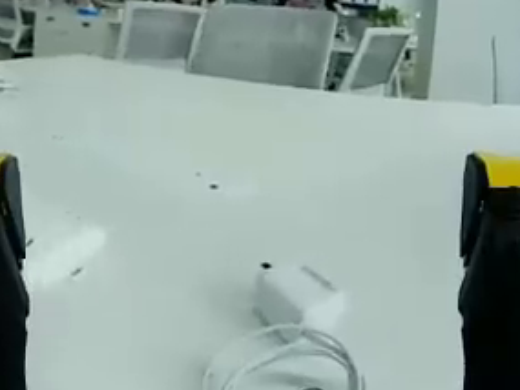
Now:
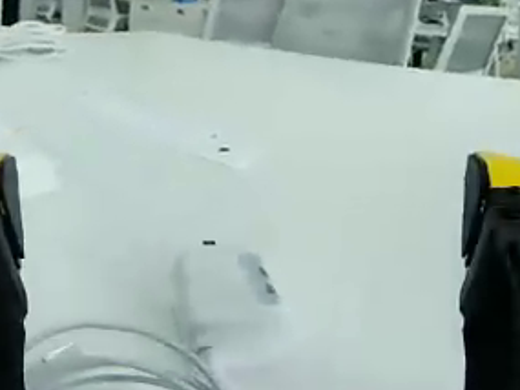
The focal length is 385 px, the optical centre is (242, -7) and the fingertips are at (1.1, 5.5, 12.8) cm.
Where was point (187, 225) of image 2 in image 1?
[224, 250]
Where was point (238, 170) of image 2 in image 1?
[236, 200]
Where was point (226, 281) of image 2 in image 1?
[303, 283]
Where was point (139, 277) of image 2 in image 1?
[213, 297]
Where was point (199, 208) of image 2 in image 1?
[225, 237]
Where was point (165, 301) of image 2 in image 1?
[246, 308]
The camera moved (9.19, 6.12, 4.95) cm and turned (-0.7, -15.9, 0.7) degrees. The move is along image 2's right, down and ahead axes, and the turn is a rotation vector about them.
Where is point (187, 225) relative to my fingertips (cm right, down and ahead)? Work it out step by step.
In image 1: (224, 250)
Lens distortion: noticeable, but triangulation still works here
With the camera's turn undone = (224, 250) rotated by (0.7, 15.9, -0.7) degrees = (335, 250)
Parallax in x = 335 − 187 = 148 px
Pixels from centre = 335 − 242 = 93 px
Depth = (focal length × move right − pixels from centre × move ahead) ÷ parallax = (385 × 9.19 − 93 × 4.95) ÷ 148 = (3538.15 − 460.35) ÷ 148 = 3077.8 ÷ 148 = 20.8 cm
Right of the camera ≈ -3.5 cm
Down from the camera ≈ 14.6 cm
Offset = (right, down, depth) − fingertips = (-3.5, 14.6, 20.8) − (1.1, 5.5, 12.8) = (-4.6, 9.1, 8.0) cm
Would the fingertips close on that exact spot? no
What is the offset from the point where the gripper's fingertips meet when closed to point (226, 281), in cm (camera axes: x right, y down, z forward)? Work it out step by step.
In image 1: (303, 283)
Lens distortion: too large to triangulate
Depth by eye ≈ 11.3 cm
Right of the camera ≈ -0.6 cm
Down from the camera ≈ 10.7 cm
Offset = (right, down, depth) − fingertips = (-0.6, 10.7, 11.3) − (1.1, 5.5, 12.8) = (-1.7, 5.2, -1.5) cm
Would the fingertips close on that exact spot? no
